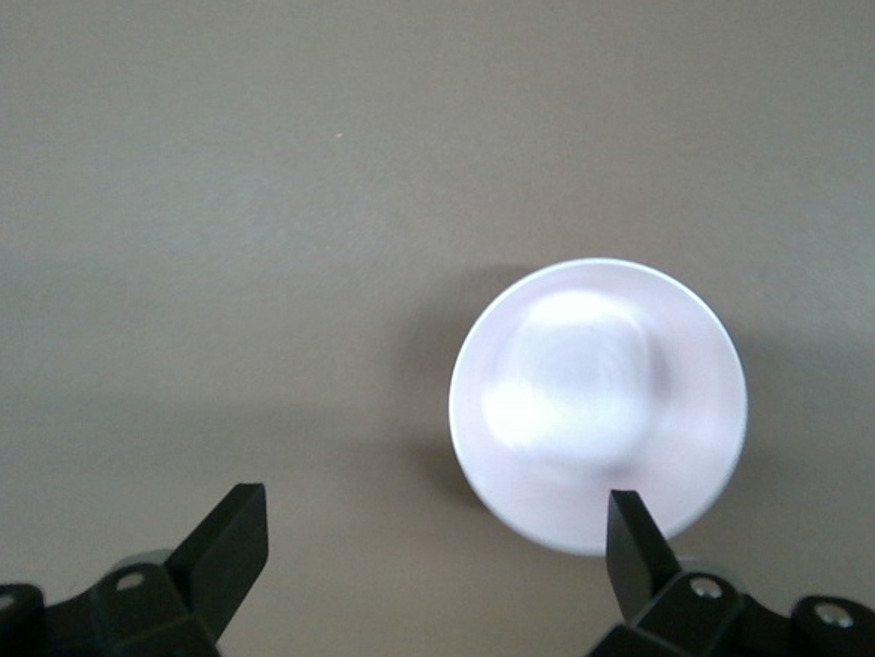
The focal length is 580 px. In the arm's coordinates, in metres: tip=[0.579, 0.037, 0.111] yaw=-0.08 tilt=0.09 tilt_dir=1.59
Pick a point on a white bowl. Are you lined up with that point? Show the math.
White bowl: pixel (597, 383)
Where the gripper would land: (455, 435)
Error right in the image ~ 0.067 m
Error up in the image ~ 0.024 m
Image right, in the arm's axes = (cos(yaw), sin(yaw)) = (cos(-0.08), sin(-0.08)) = (0.997, -0.080)
Image up, in the arm's axes = (-sin(yaw), cos(yaw)) = (0.080, 0.997)
Move = error right * image right + error up * image up = 0.067 * (0.997, -0.080) + 0.024 * (0.080, 0.997) = (0.069, 0.019) m
Target = tip + move = (0.579, 0.037) + (0.069, 0.019) = (0.648, 0.056) m
Length of the move = sqrt(0.069**2 + 0.019**2) = 0.072 m
Lined up (within 0.02 m)? 0.072 >= 0.02, so no
